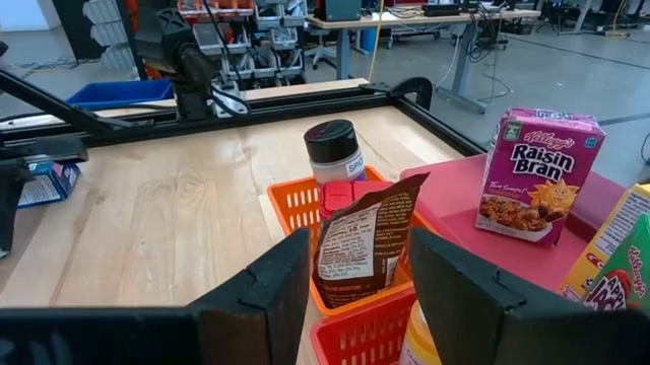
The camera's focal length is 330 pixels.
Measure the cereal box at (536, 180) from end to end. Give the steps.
Actual span ≈ 12.4 cm
Edges: (521, 238), (555, 111)
Apparent span = √((555 − 521)² + (238 − 111)²) = 131 px
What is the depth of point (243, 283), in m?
0.067
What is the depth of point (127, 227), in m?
0.352
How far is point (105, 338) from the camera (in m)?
0.035
